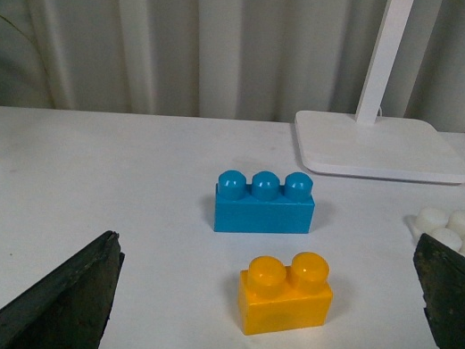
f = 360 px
sideways and up-down gripper shift to the yellow block - Right: 0.9in, down: 5.1in.
the blue brick seen at <263, 205> forward offset from the jaw tips along the tool axis - 8.0in.
the yellow block camera distance - 9.8in.
